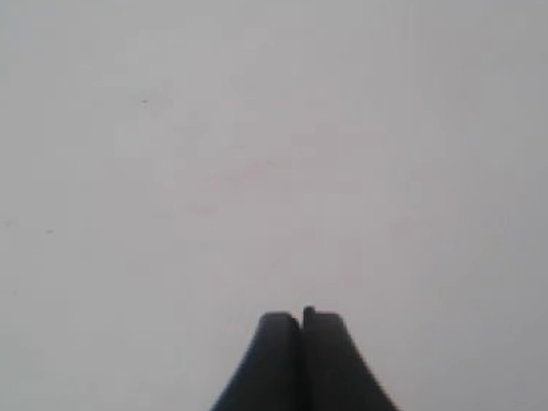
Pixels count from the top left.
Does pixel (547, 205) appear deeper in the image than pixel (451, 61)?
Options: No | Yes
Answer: No
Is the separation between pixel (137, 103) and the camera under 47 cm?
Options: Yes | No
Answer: Yes
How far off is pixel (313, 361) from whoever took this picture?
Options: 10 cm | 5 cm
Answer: 10 cm
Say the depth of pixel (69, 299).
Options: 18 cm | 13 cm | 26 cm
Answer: 26 cm
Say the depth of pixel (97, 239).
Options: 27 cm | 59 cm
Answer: 27 cm
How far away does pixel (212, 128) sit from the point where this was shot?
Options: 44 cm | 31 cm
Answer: 31 cm
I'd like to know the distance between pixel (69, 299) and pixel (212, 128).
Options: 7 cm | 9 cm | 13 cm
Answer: 9 cm
